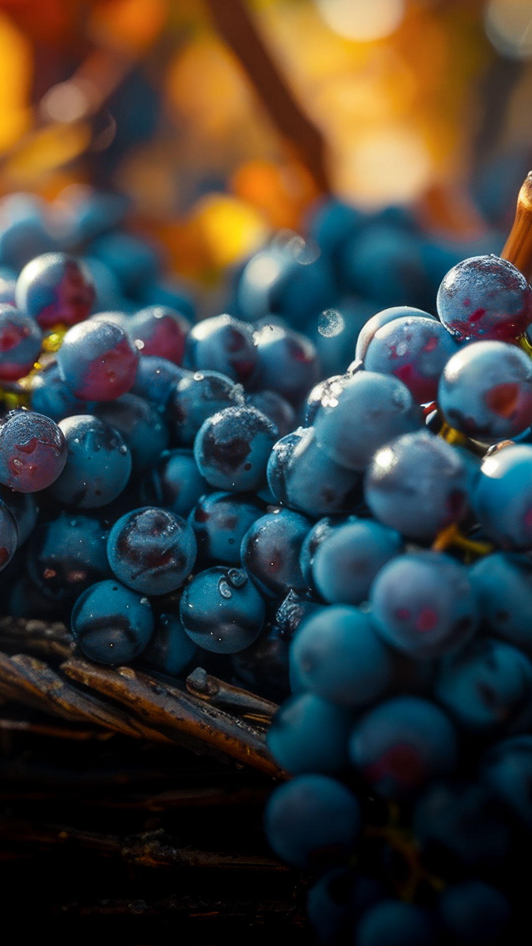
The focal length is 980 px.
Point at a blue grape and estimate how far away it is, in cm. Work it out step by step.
Location: (424, 603)
Opposite edges: (382, 568), (467, 639)
Span in pixels = sqrt((467 - 382)^2 + (639 - 568)^2) = 111 px
Real span ≈ 1.6 cm
Depth = focal length * real span / span in pixels = 980 * 1.6 / 111 = 14.1 cm
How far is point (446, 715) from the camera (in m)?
0.147
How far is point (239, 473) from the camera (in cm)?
18.5
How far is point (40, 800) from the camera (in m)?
0.189
